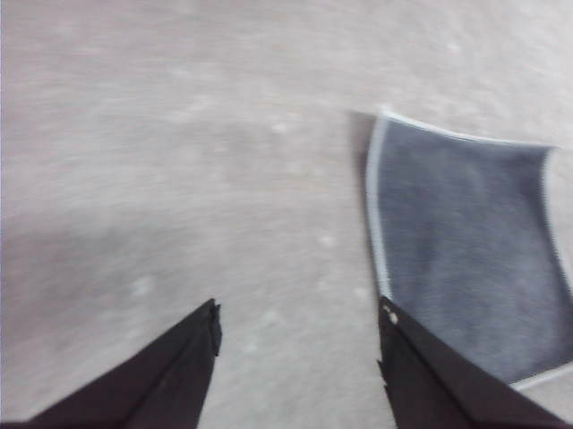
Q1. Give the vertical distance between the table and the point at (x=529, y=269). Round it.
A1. 0 centimeters

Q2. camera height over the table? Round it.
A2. 23 centimeters

